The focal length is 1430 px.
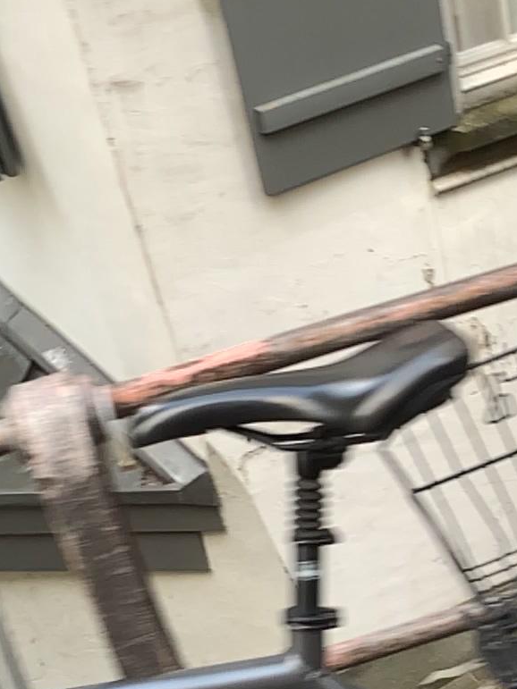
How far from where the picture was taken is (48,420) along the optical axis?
46.7 inches

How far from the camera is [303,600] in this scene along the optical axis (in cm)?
129

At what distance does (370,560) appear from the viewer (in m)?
4.57

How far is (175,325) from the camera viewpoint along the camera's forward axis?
14.2 feet

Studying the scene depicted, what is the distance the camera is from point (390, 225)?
4.29 metres

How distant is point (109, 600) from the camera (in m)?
1.28

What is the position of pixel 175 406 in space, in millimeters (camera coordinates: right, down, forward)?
(-68, 52, 1198)

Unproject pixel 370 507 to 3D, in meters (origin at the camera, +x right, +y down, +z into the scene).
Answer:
(0.36, 0.53, 4.63)

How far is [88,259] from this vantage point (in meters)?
4.48

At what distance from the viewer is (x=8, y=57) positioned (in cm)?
434

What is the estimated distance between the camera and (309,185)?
13.6ft
